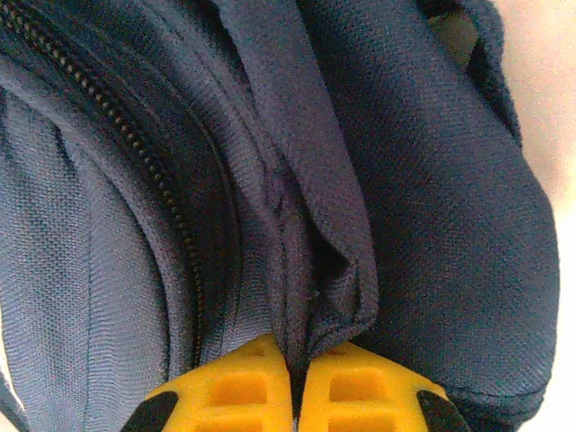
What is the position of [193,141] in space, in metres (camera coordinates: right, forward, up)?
(-0.023, 0.084, 0.019)

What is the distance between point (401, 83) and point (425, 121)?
0.010m

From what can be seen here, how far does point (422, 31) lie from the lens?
0.248 feet

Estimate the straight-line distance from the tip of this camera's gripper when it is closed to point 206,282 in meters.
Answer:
0.029

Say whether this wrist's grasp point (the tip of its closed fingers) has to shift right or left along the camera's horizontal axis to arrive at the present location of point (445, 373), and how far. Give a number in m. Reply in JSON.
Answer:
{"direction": "right", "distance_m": 0.040}

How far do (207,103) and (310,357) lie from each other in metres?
0.060

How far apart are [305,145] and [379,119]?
24mm

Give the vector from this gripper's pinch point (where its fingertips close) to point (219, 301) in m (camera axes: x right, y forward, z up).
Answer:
(-0.019, 0.003, 0.013)

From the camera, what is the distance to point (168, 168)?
84 millimetres

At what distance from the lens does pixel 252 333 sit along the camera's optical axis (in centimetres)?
9.8

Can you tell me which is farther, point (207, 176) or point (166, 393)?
point (207, 176)

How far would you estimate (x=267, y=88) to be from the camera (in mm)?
67

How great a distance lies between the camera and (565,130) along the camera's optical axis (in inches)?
3.04

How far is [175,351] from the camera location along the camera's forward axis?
0.315 ft

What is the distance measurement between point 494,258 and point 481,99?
0.037 metres

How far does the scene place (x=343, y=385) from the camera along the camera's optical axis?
70 millimetres

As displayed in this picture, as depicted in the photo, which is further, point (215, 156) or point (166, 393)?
point (215, 156)

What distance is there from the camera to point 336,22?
0.078 meters

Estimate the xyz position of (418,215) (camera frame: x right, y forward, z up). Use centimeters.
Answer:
(3.2, 8.6, 0.1)

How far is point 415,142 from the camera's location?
81 mm

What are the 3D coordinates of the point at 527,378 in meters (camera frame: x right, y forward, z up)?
(0.059, 0.086, -0.039)

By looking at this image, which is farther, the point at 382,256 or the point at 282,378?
the point at 382,256

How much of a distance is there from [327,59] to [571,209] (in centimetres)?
6.8

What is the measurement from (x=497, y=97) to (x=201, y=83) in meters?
0.064
